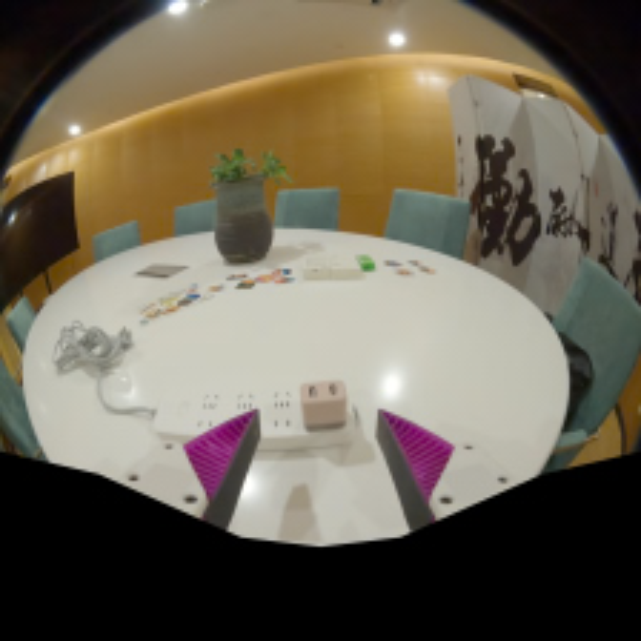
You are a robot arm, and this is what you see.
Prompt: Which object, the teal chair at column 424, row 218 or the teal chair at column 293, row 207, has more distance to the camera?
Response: Of the two, the teal chair at column 424, row 218 and the teal chair at column 293, row 207, the farther is the teal chair at column 293, row 207.

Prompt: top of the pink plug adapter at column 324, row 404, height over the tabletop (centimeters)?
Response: The top of the pink plug adapter at column 324, row 404 is 6.9 centimetres above the tabletop.

